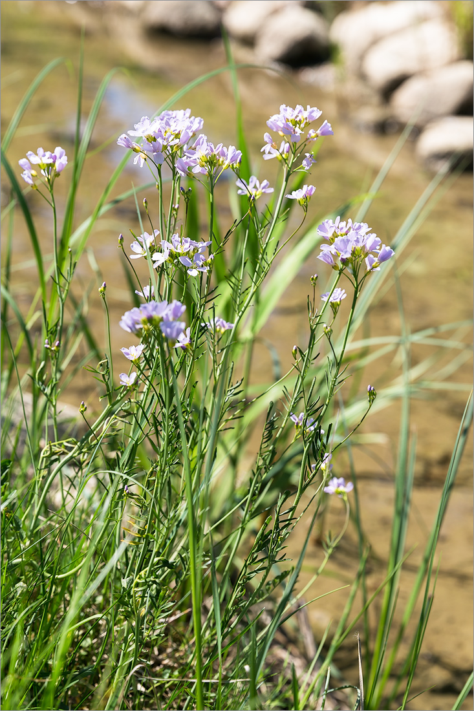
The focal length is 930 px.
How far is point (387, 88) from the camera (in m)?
2.721
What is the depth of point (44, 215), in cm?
170.5
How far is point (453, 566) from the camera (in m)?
0.988
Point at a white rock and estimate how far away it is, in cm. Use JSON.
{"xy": [410, 54], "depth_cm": 271.1}
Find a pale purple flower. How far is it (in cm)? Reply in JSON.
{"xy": [162, 135], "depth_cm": 48.9}
